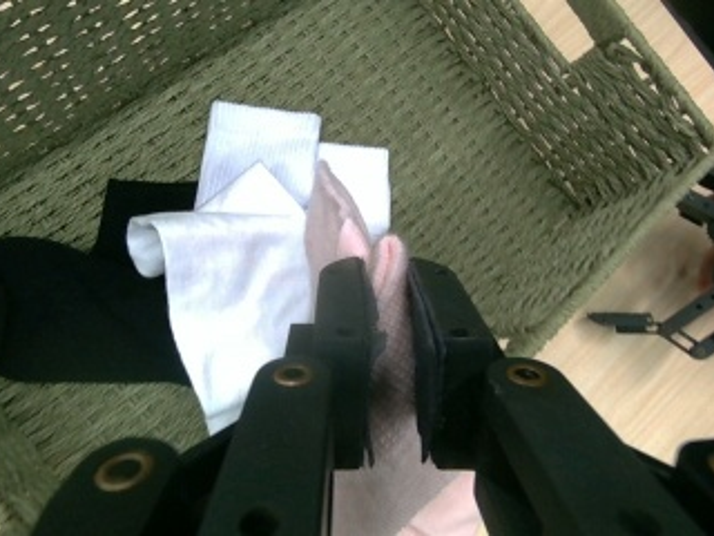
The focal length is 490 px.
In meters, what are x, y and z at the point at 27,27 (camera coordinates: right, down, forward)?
(-0.147, -0.107, 0.208)

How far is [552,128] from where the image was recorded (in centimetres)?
33.5

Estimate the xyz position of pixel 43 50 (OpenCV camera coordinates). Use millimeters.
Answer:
(-149, -104, 223)

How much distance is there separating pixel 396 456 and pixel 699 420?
0.38 m

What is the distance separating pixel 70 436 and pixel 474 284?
0.864 ft

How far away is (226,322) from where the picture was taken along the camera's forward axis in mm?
242

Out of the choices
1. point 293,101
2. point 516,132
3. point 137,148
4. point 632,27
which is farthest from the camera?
point 516,132

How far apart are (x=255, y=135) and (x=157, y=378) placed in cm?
15.7

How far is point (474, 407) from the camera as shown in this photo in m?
0.08

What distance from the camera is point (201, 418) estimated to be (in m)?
0.28

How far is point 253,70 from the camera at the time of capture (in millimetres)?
317

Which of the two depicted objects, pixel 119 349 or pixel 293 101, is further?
pixel 293 101

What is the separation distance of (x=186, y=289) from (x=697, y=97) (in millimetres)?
442

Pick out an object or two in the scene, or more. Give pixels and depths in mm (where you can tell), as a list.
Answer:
- black sock (54, 307): 254 mm
- pink sock (355, 228)
- white sock (233, 278): 242 mm

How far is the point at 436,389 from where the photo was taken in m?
0.08

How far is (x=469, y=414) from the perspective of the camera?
0.263ft

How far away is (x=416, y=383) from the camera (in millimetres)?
95

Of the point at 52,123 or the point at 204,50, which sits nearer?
the point at 52,123
